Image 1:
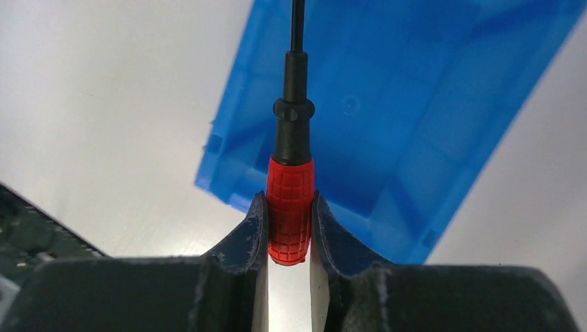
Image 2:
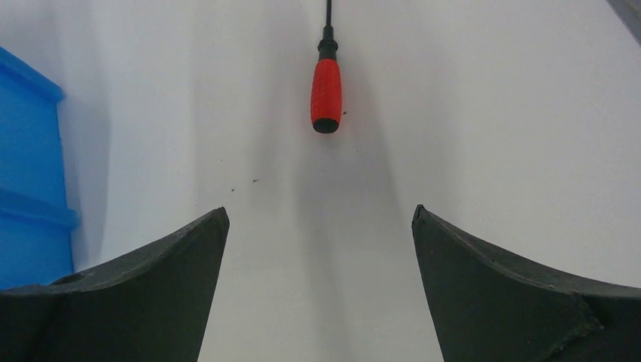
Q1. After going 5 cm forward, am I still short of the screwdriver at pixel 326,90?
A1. Yes

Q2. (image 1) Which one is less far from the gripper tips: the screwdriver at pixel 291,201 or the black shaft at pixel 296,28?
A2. The screwdriver

